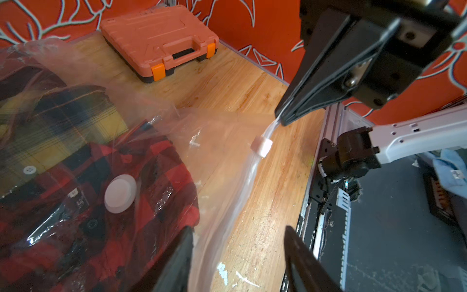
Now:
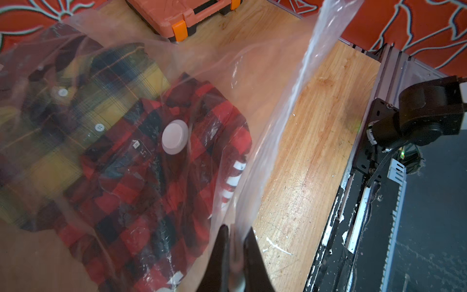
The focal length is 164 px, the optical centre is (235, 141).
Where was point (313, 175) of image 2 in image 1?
[277, 206]
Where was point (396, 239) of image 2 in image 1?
[347, 260]
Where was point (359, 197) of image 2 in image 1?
[316, 224]
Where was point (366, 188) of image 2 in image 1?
[321, 215]
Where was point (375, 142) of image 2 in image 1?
[325, 175]
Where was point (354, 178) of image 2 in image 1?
[311, 206]
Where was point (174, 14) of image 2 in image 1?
[154, 58]
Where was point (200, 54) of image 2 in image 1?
[176, 93]
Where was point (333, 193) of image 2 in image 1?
[295, 221]
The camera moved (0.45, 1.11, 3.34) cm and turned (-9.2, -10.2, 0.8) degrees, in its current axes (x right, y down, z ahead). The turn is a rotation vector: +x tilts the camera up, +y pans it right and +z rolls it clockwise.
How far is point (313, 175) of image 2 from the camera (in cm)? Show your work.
In image 1: (277, 206)
Lens distortion: small, but non-square pixels can throw off triangulation
Estimated depth ≈ 34.2 cm
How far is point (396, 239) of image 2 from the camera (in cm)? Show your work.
In image 1: (347, 260)
Lens distortion: small, but non-square pixels can throw off triangulation
Estimated depth ≈ 31.7 cm
